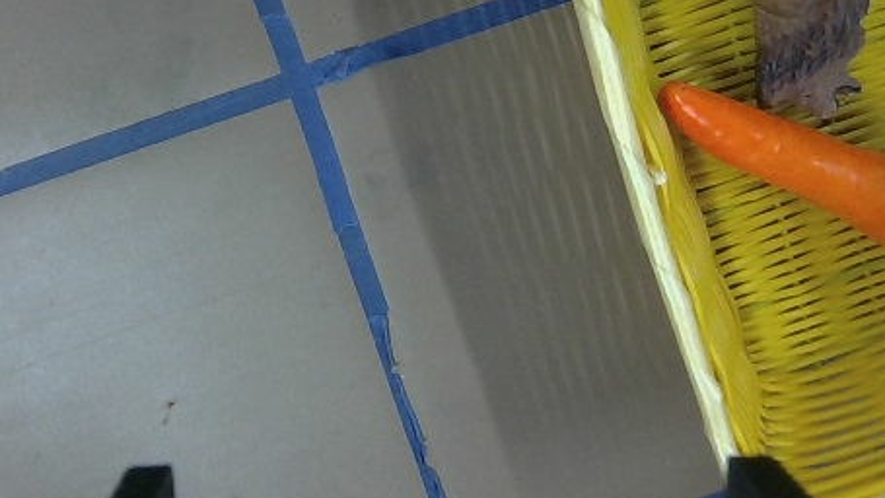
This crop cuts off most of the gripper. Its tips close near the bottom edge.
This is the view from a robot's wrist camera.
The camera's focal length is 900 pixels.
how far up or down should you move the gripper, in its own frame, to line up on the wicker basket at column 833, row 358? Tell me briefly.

The gripper should go 4.6 cm down.

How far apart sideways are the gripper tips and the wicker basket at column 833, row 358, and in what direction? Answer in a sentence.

The lateral offset of the wicker basket at column 833, row 358 from the gripper fingertips is 17.2 cm to the right.

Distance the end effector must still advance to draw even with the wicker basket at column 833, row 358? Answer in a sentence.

Along the gripper's pointing direction, the wicker basket at column 833, row 358 lies ahead of the fingertips by 20.5 cm.

